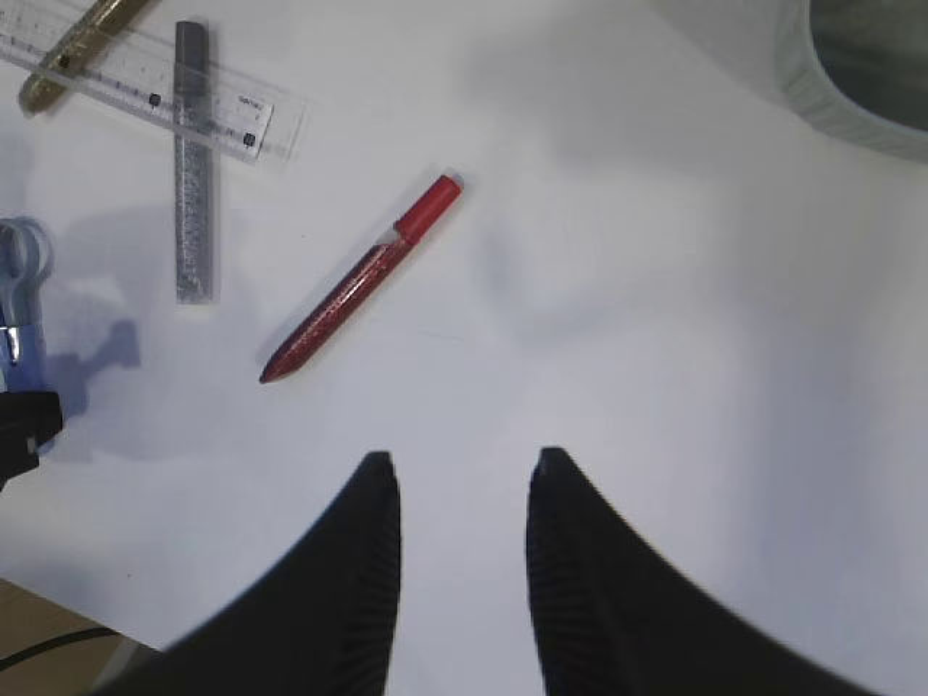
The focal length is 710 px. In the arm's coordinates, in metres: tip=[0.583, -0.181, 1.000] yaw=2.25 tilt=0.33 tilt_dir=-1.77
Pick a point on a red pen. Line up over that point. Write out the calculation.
Red pen: at (355, 283)
Where the gripper would land: (548, 299)
Error right in the picture ≈ -0.087 m
Error up in the picture ≈ 0.006 m
Picture right, in the arm's axes = (cos(yaw), sin(yaw)) = (cos(2.25), sin(2.25)) = (-0.628, 0.778)
Picture up, in the arm's axes = (-sin(yaw), cos(yaw)) = (-0.778, -0.628)
Move = error right × picture right + error up × picture up = -0.087 × (-0.628, 0.778) + 0.006 × (-0.778, -0.628) = (0.050, -0.071) m
Target = tip + move = (0.583, -0.181) + (0.050, -0.071) = (0.633, -0.252) m
Distance to move = √(0.050² + (-0.071)²) = 0.087 m
Lined up before the move (within 0.02 m)? 0.087 ≥ 0.02, so no
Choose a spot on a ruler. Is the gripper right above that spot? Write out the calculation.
Ruler: at (147, 87)
Where the gripper would land: (548, 299)
Error right in the picture ≈ -0.195 m
Error up in the picture ≈ 0.096 m
Picture right, in the arm's axes = (cos(yaw), sin(yaw)) = (cos(2.25), sin(2.25)) = (-0.628, 0.778)
Picture up, in the arm's axes = (-sin(yaw), cos(yaw)) = (-0.778, -0.628)
Move = error right × picture right + error up × picture up = -0.195 × (-0.628, 0.778) + 0.096 × (-0.778, -0.628) = (0.048, -0.212) m
Target = tip + move = (0.583, -0.181) + (0.048, -0.212) = (0.631, -0.393) m
Distance to move = √(0.048² + (-0.212)²) = 0.217 m
Lined up (within 0.02 m)? 0.217 ≥ 0.02, so no
